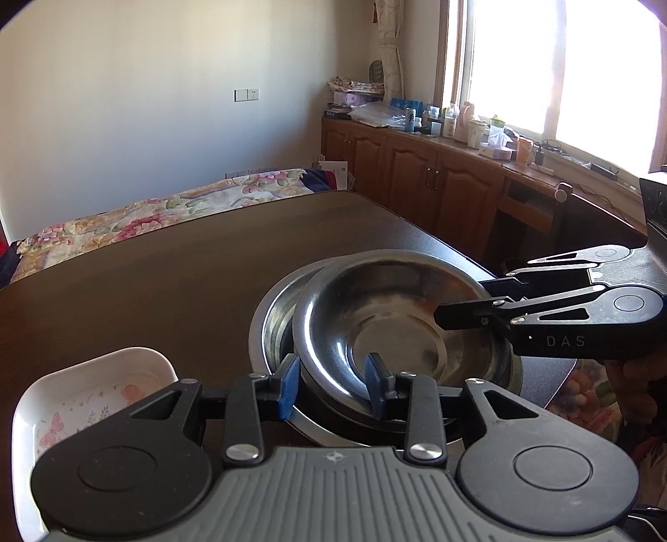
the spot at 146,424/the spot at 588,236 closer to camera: spot at 146,424
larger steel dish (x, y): 269,321
